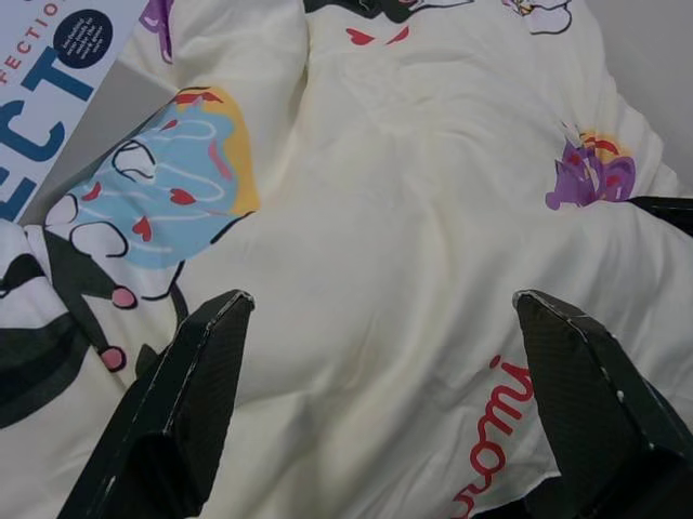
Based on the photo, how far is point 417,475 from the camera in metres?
0.224

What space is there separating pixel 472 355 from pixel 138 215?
0.189 meters

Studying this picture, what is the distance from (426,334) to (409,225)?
69mm

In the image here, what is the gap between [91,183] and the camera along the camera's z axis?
23.4cm

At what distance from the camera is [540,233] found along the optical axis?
0.257 metres

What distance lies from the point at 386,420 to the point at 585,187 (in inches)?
9.48

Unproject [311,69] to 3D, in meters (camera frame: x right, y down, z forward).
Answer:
(-0.030, -0.141, 0.322)

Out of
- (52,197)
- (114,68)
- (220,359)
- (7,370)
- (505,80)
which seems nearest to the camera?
(220,359)

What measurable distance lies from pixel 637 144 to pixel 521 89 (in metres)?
0.110

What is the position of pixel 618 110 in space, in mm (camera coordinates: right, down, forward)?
(234, -132, 382)

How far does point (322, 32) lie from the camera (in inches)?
13.30

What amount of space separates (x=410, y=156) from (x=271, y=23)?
0.147 metres

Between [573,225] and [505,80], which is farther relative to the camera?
[505,80]

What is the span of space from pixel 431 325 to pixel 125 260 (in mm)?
157

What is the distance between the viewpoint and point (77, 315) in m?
0.196

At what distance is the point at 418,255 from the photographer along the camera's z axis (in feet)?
0.816

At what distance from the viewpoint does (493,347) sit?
0.743 ft

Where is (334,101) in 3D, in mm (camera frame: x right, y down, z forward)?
(-13, -116, 317)

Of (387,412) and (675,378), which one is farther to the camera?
(675,378)

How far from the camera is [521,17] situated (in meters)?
0.403

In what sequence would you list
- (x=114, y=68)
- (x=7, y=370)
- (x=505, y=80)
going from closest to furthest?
(x=7, y=370), (x=114, y=68), (x=505, y=80)

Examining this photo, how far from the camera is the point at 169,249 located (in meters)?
0.225
